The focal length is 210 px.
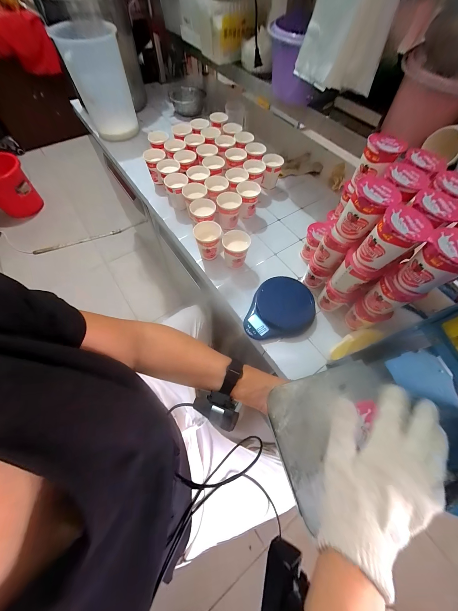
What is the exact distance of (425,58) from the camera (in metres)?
0.427

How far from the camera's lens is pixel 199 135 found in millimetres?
728

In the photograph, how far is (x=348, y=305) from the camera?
510 millimetres

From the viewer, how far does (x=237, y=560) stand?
2.901ft

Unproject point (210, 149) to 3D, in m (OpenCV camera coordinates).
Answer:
(-0.061, -0.517, 0.711)

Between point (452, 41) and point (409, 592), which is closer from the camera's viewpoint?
point (452, 41)

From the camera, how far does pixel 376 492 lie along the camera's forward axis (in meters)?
0.200

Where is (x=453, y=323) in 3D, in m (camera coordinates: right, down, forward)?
(0.241, 0.020, 0.231)

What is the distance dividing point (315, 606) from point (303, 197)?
2.802ft

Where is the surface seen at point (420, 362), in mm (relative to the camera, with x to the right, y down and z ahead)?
(430, 128, 480)

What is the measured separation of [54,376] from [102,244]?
1724 millimetres

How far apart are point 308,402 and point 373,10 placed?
647 mm

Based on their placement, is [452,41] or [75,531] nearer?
[75,531]

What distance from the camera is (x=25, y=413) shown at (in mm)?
155

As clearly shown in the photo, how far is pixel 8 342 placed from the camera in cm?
16.0

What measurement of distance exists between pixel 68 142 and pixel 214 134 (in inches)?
85.20

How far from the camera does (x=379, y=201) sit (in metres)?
0.322

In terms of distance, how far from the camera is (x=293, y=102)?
60.3cm

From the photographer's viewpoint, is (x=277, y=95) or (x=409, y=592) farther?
(x=409, y=592)

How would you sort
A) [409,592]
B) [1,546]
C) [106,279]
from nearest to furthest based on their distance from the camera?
[1,546]
[409,592]
[106,279]

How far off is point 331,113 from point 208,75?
1.051 m

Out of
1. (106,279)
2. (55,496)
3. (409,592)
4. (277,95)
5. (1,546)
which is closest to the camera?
(1,546)

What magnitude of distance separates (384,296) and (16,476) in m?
0.499
